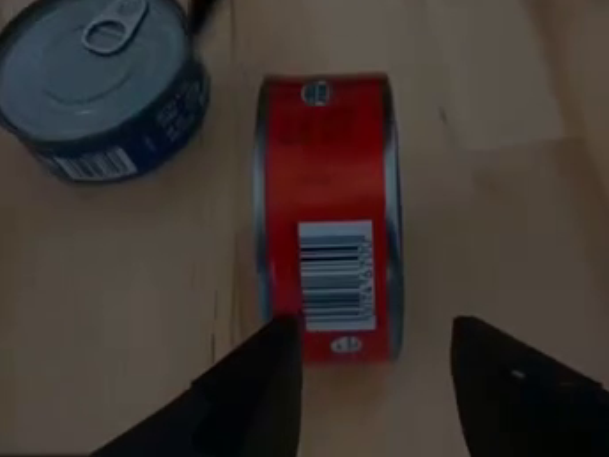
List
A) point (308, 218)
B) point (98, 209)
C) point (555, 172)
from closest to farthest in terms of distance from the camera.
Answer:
point (308, 218) < point (555, 172) < point (98, 209)

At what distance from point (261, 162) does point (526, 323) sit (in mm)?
108

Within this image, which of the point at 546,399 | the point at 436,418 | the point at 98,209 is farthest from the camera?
the point at 98,209

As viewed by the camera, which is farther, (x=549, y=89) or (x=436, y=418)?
(x=549, y=89)

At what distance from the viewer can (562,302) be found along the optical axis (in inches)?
7.48

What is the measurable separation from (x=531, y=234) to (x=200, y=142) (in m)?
0.14

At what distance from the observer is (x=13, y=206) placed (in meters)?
0.24

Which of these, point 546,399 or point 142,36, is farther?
point 142,36

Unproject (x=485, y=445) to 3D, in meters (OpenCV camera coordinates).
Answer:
(0.028, 0.034, 0.086)

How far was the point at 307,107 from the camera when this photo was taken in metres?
0.15

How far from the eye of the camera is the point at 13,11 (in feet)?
0.97

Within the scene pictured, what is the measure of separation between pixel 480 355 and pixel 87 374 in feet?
0.52

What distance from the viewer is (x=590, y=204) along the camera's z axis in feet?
0.67

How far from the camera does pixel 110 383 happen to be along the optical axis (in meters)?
0.20

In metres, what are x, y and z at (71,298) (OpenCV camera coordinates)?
(-0.087, 0.026, 0.219)

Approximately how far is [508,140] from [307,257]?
0.12 metres

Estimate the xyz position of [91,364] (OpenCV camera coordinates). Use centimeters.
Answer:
(-7.6, 4.8, 20.6)

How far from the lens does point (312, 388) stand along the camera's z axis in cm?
19.3

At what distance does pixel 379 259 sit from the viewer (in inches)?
5.65

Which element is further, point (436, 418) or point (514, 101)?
point (514, 101)

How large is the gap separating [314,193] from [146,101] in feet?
0.34

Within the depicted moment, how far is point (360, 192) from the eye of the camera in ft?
0.46

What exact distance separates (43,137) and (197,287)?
0.262ft
